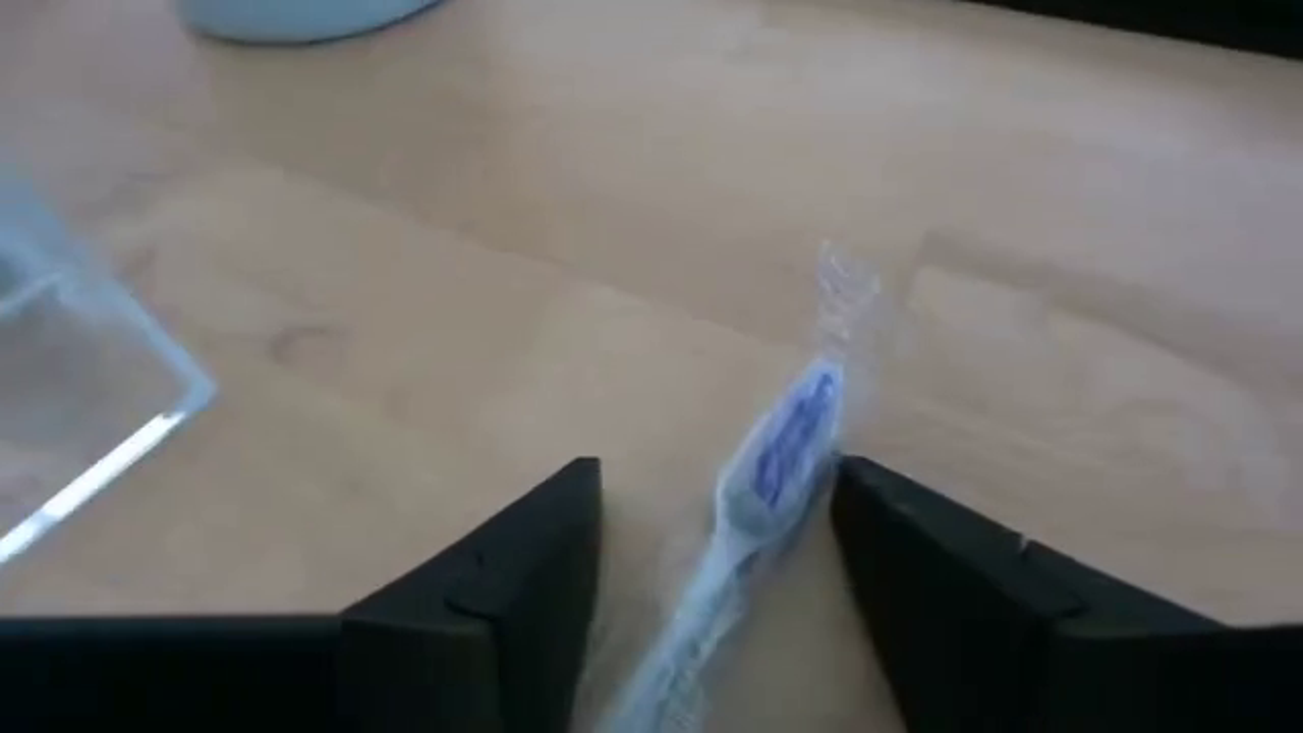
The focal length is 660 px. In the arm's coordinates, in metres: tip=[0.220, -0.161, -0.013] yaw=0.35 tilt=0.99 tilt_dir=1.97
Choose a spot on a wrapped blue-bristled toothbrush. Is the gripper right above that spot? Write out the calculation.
Wrapped blue-bristled toothbrush: pixel (784, 459)
Spot straight below the gripper: (718, 484)
Error right in the picture ~ 0.011 m
Error up in the picture ~ 0.004 m
Picture right, in the arm's axes = (cos(yaw), sin(yaw)) = (cos(0.35), sin(0.35)) = (0.939, 0.343)
Picture up, in the arm's axes = (-sin(yaw), cos(yaw)) = (-0.343, 0.939)
Move = error right * picture right + error up * picture up = 0.011 * (0.939, 0.343) + 0.004 * (-0.343, 0.939) = (0.009, 0.008) m
Target = tip + move = (0.220, -0.161) + (0.009, 0.008) = (0.229, -0.153) m
Distance to move = sqrt(0.009**2 + 0.008**2) = 0.012 m
Lined up (within 0.02 m)? 0.012 < 0.02, so yes
